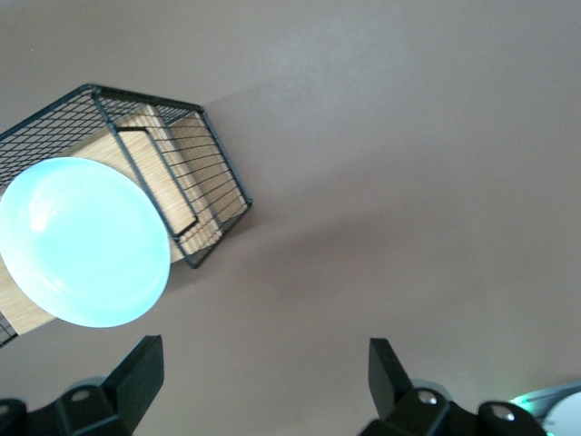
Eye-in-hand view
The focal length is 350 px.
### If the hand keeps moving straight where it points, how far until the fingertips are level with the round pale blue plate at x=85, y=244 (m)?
The round pale blue plate is 0.21 meters ahead.

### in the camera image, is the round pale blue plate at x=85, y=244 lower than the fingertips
No.

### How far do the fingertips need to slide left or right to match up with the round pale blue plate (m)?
Something like 0.21 meters to the left.

